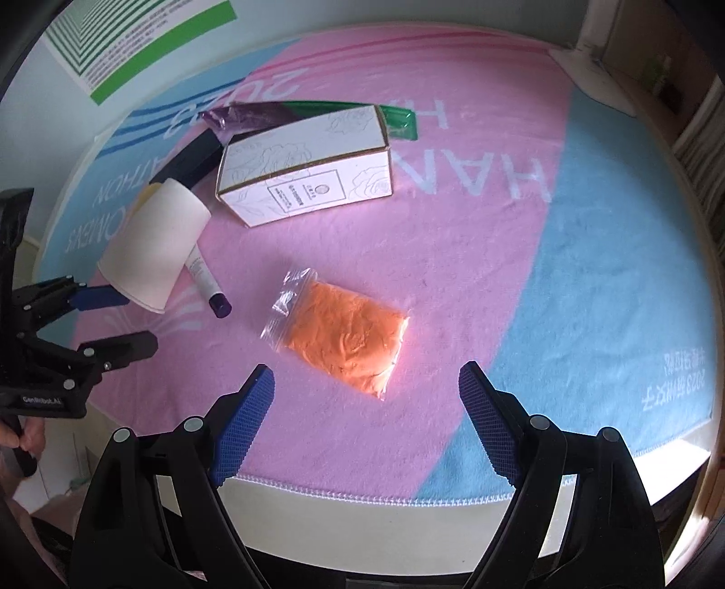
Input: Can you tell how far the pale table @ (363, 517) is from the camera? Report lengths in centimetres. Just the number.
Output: 12.7
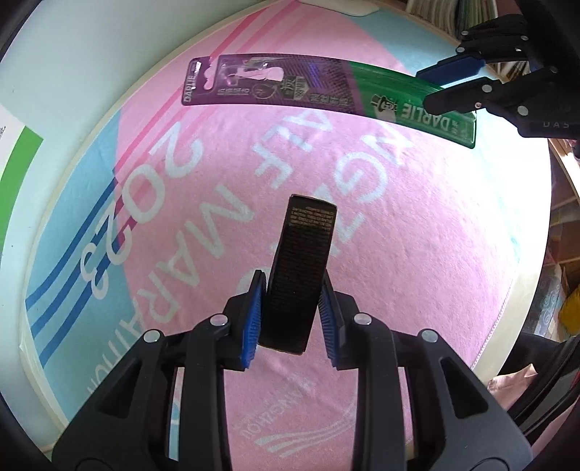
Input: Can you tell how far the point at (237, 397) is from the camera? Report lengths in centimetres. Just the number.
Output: 17.6
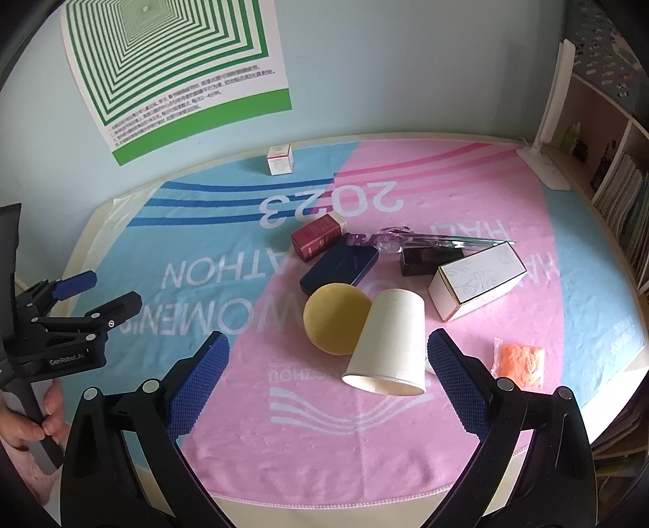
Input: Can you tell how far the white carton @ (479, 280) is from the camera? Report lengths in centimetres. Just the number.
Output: 22.0
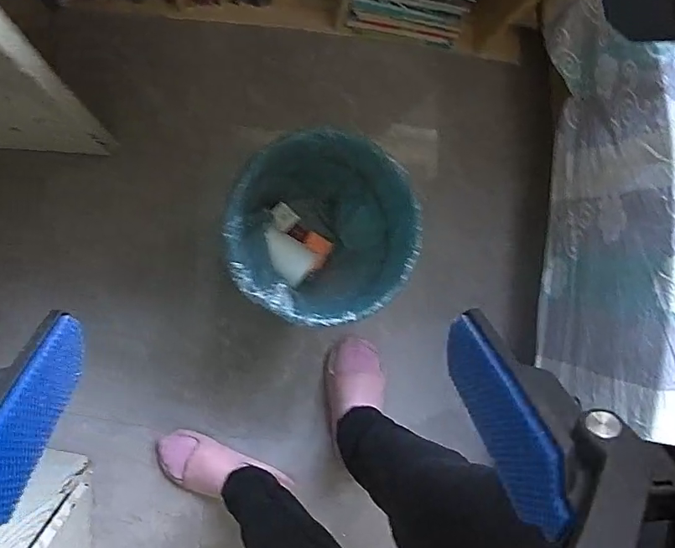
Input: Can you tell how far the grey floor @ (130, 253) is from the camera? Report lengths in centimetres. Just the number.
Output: 80.8
